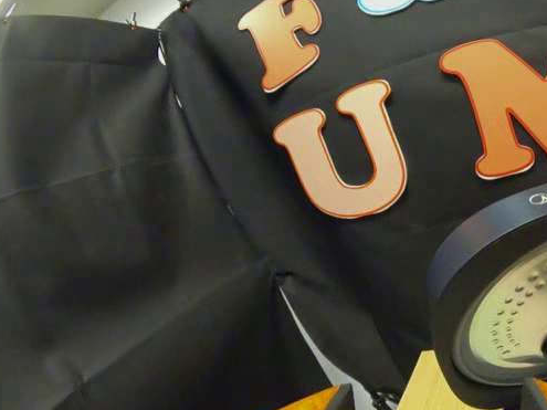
Let me know how far beyond pixel 440,345 pixel 338,315 sits along the viewing direction. Roughly is fine.
=> 83 cm more distance.
Let me know how far beyond pixel 251,379 pixel 196,222 sits along the viewing direction. Roughly is fine.
=> 12 cm more distance.
Let me know how far beyond pixel 156,292 pixel 143,164 sits along the viewing direction. Roughly is fine.
=> 14 cm more distance.
